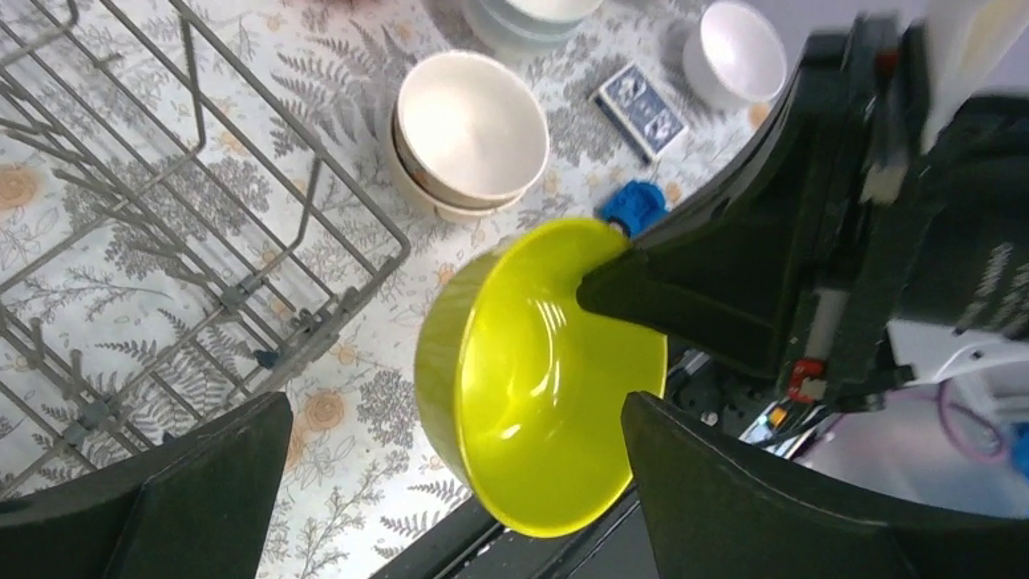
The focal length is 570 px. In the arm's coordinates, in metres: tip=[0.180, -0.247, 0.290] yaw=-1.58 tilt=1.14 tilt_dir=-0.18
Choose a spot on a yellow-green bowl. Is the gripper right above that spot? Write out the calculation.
Yellow-green bowl: pixel (530, 365)
Where the gripper would land: (431, 405)
Offset right in the picture ~ 0.062 m
Offset up in the picture ~ 0.025 m
Picture right, in the arm's axes = (cos(yaw), sin(yaw)) = (cos(-1.58), sin(-1.58)) = (-0.009, -1.000)
Picture up, in the arm's axes = (-sin(yaw), cos(yaw)) = (1.000, -0.009)
Move = offset right * picture right + offset up * picture up = 0.062 * (-0.009, -1.000) + 0.025 * (1.000, -0.009) = (0.024, -0.062) m
Goal = tip + move = (0.180, -0.247) + (0.024, -0.062) = (0.204, -0.309) m
Length of the move = sqrt(0.024**2 + (-0.062)**2) = 0.066 m
Lined up (within 0.02 m)? 0.066 >= 0.02, so no
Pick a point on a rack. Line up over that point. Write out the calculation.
Rack: pixel (29, 72)
Where the gripper would land: (431, 405)
Offset right in the picture ~ -0.213 m
Offset up in the picture ~ 0.241 m
Picture right, in the arm's axes = (cos(yaw), sin(yaw)) = (cos(-1.58), sin(-1.58)) = (-0.009, -1.000)
Picture up, in the arm's axes = (-sin(yaw), cos(yaw)) = (1.000, -0.009)
Move = offset right * picture right + offset up * picture up = -0.213 * (-0.009, -1.000) + 0.241 * (1.000, -0.009) = (0.243, 0.211) m
Goal = tip + move = (0.180, -0.247) + (0.243, 0.211) = (0.423, -0.036) m
Length of the move = sqrt(0.243**2 + 0.211**2) = 0.322 m
Lined up before the move (within 0.02 m)? 0.322 >= 0.02, so no
